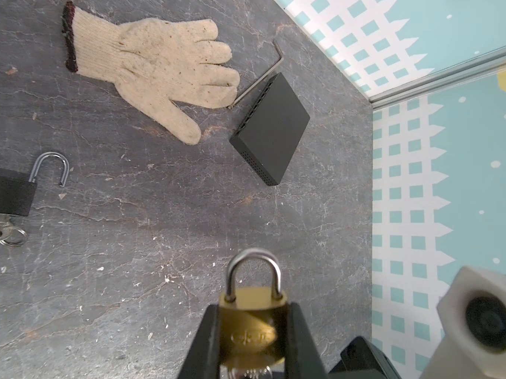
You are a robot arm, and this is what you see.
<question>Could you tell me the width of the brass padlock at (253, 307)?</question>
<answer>about 2.3 cm</answer>
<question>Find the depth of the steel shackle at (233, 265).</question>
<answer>about 8.5 cm</answer>
